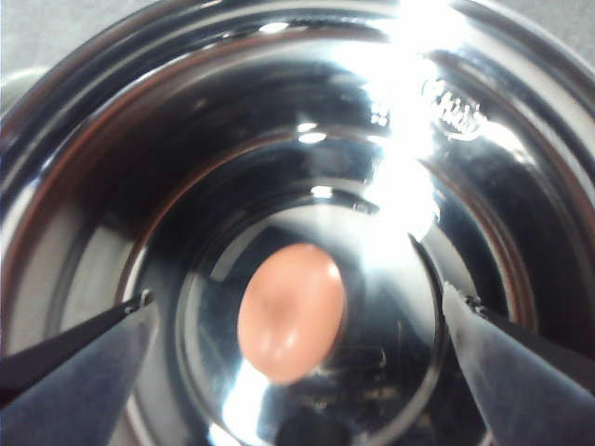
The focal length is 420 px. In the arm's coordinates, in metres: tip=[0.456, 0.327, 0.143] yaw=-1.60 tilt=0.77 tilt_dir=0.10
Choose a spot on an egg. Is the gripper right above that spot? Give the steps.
Egg: pixel (290, 313)
Where the gripper would land: (314, 322)
Error right in the image ≈ -0.010 m
Error up in the image ≈ 0.004 m
Image right, in the arm's axes = (cos(yaw), sin(yaw)) = (cos(-1.60), sin(-1.60)) = (-0.029, -1.000)
Image up, in the arm's axes = (-sin(yaw), cos(yaw)) = (1.000, -0.029)
Move = error right × image right + error up × image up = -0.010 × (-0.029, -1.000) + 0.004 × (1.000, -0.029) = (0.004, 0.010) m
Target = tip + move = (0.456, 0.327) + (0.004, 0.010) = (0.460, 0.337) m
Length of the move = √(0.004² + 0.010²) = 0.011 m
Lined up (within 0.02 m)? 0.011 < 0.02, so yes
